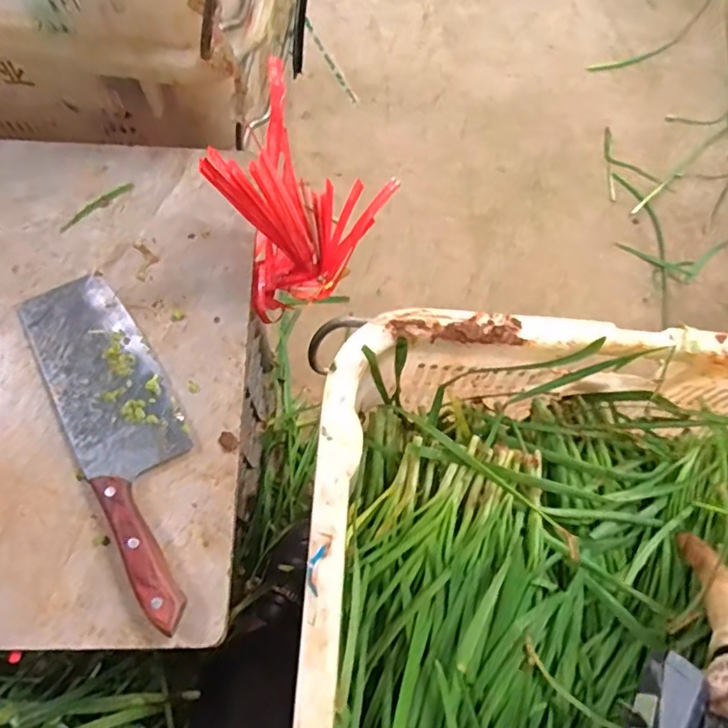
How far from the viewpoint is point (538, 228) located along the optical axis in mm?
876

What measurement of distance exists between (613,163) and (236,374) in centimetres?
78.6

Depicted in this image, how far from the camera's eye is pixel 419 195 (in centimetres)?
87.8

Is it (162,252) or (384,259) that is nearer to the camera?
(162,252)

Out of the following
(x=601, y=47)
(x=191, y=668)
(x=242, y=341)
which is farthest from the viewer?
(x=601, y=47)

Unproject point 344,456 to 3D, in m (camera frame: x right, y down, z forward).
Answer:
(-0.013, 0.063, 0.372)

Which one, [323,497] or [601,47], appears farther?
[601,47]

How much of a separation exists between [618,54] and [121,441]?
108.0cm

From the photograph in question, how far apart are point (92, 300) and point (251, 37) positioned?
27.4cm

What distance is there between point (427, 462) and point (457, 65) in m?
0.796

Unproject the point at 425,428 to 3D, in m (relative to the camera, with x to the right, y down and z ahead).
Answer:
(0.052, 0.055, 0.470)

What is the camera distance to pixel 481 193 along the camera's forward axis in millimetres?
890

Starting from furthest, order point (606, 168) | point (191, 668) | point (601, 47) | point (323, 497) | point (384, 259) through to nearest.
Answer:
point (601, 47) > point (606, 168) > point (384, 259) > point (191, 668) > point (323, 497)

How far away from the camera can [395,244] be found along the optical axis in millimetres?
844

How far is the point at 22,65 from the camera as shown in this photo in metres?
0.523

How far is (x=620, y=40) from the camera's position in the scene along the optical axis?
1.019 meters

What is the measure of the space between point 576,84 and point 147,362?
914 mm

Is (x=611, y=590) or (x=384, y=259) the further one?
(x=384, y=259)

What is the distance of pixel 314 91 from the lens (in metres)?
0.939

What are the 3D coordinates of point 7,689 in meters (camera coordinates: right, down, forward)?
(-0.287, 0.262, 0.442)

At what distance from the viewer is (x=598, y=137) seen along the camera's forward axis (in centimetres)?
93.8

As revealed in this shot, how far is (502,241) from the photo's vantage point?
0.864 metres

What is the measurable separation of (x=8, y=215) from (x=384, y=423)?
375mm
